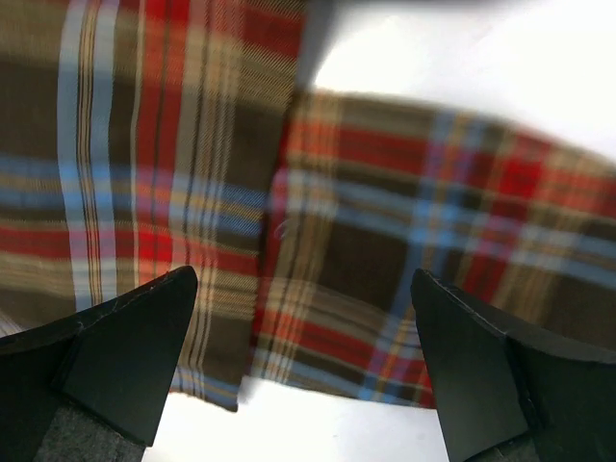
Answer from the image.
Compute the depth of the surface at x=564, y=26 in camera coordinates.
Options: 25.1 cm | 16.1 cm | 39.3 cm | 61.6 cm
16.1 cm
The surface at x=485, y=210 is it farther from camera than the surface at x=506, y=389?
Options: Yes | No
Yes
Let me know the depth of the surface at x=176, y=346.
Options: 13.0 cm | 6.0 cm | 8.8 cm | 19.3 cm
13.0 cm
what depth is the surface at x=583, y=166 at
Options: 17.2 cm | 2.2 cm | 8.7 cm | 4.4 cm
17.2 cm
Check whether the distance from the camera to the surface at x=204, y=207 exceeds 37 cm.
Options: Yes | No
No
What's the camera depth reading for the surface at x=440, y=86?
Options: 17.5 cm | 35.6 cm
17.5 cm
